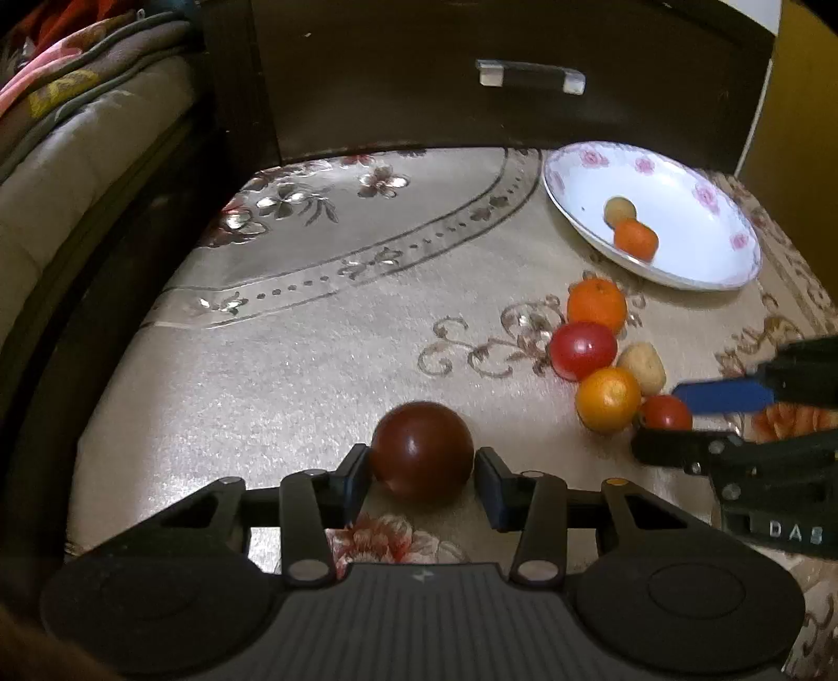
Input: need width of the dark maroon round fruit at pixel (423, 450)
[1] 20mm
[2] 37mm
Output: 2
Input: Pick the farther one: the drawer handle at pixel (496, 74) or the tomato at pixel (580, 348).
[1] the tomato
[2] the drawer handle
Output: 2
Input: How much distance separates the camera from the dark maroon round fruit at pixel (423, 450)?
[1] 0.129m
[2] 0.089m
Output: 1
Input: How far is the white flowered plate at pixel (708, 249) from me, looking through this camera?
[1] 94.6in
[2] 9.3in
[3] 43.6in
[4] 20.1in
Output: 2
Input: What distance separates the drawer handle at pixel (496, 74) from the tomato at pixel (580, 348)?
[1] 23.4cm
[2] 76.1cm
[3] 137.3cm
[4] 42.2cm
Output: 1
